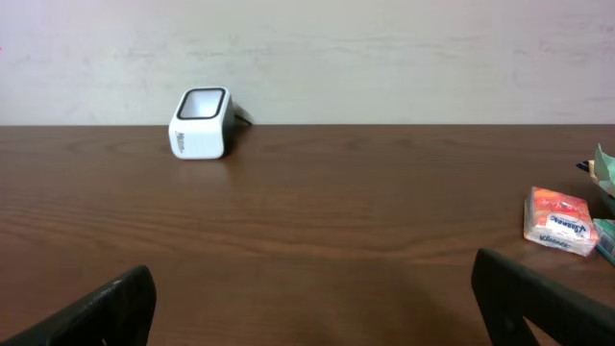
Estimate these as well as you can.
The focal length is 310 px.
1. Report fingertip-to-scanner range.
0.442 m
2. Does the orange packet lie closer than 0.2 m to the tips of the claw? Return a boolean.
False
